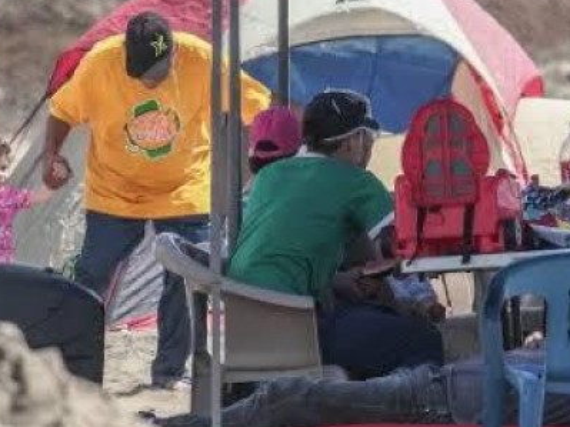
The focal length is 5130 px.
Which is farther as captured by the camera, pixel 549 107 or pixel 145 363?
pixel 549 107

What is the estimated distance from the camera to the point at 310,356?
14.2 m

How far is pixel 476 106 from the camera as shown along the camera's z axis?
24288 millimetres

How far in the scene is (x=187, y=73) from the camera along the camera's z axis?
65.2 ft

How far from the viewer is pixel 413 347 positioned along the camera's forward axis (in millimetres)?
14461

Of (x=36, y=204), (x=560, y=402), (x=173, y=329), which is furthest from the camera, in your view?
(x=36, y=204)

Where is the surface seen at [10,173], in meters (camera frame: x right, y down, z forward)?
(-1.31, -0.19, 24.50)

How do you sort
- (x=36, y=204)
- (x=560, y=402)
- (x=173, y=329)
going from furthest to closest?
(x=36, y=204), (x=173, y=329), (x=560, y=402)

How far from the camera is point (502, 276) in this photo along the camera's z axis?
12.9 meters

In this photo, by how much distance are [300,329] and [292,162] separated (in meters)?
0.74

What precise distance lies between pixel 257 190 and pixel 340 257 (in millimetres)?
450

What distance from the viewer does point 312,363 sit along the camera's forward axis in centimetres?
1420

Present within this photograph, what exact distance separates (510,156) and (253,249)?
9472 mm

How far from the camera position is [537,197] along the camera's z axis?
50.3 feet

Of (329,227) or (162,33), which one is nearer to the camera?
(329,227)

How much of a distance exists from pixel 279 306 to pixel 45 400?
4.80m

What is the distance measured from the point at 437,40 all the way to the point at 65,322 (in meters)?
7.95

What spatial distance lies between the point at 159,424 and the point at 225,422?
43.0 inches

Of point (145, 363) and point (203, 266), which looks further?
point (145, 363)

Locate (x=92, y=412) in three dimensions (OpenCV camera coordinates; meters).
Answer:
(-0.36, 0.37, 9.61)

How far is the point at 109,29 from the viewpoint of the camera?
78.1 feet

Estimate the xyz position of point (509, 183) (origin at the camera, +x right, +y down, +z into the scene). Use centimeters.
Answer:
(62, -8, 1420)

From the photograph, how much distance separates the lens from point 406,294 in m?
15.0
